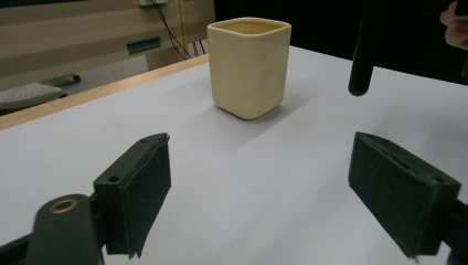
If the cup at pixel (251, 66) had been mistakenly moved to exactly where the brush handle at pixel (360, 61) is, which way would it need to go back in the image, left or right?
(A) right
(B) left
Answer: (B) left
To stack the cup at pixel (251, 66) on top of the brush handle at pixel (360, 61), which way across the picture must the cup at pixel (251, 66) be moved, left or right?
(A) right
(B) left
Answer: (A) right
